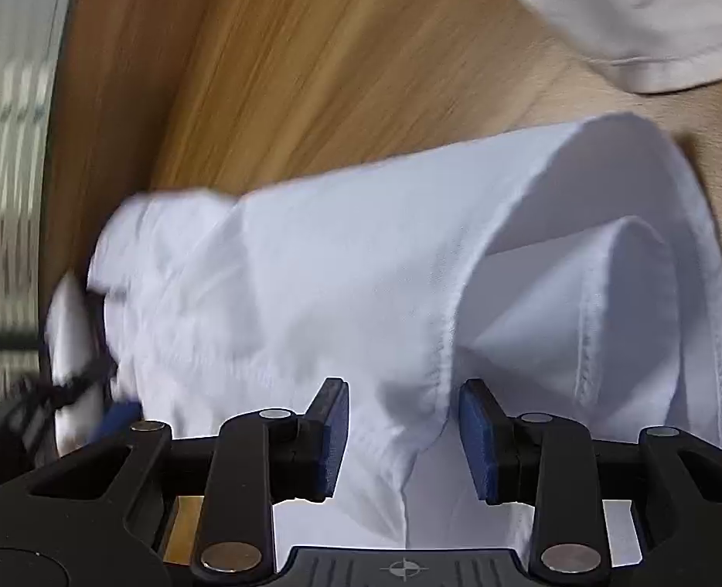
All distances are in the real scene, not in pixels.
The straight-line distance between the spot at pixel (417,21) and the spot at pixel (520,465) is 20 cm.
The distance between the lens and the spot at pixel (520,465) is 9 cm.
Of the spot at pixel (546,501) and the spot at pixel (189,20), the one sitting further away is the spot at pixel (189,20).
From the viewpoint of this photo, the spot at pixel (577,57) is 16 cm away.
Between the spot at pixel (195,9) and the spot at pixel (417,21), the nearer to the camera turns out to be the spot at pixel (417,21).
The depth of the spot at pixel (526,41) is 18 cm.
